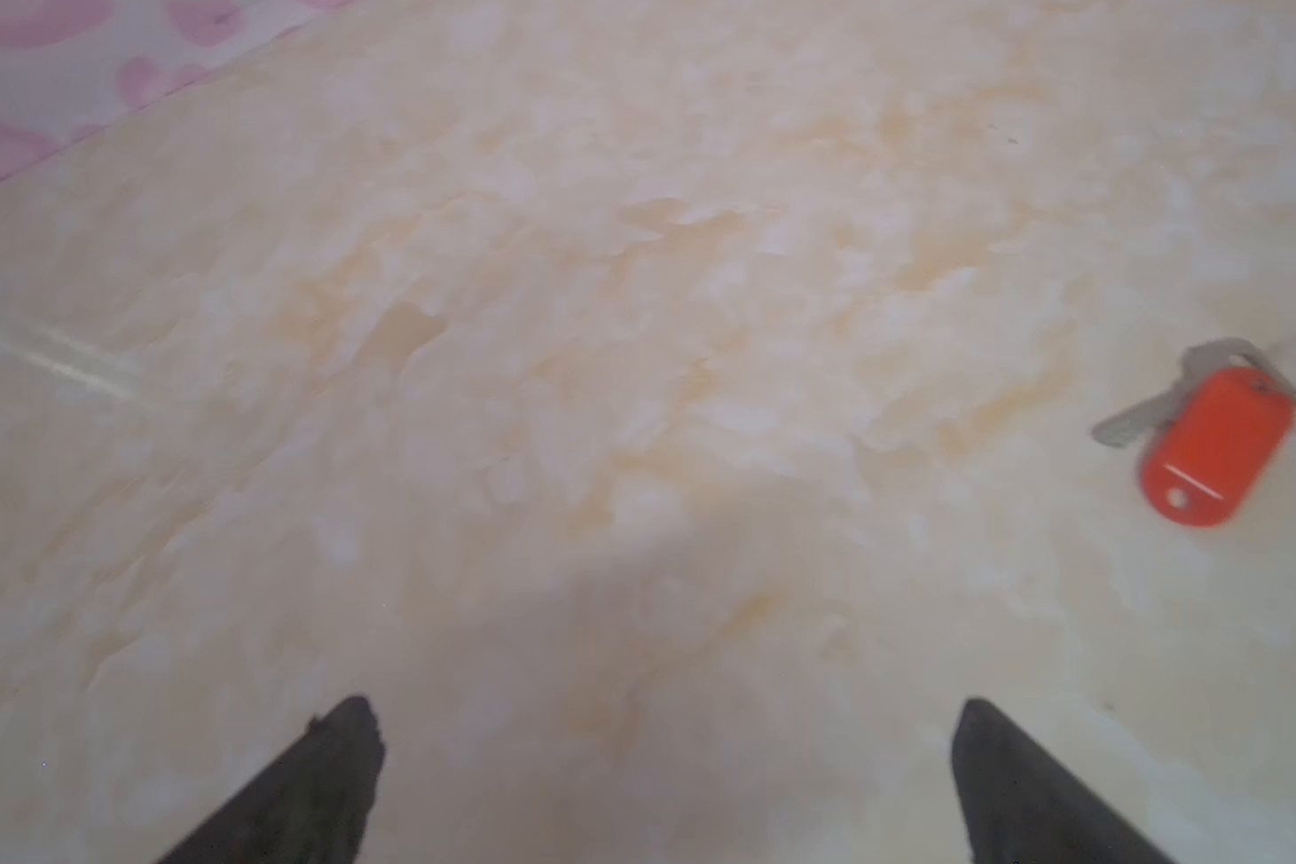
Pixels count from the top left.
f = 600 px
the red-orange key tag at 1210,456 tip-to-tip length - 5.0cm
depth reading for the red-orange key tag at 1210,456 - 16.6cm
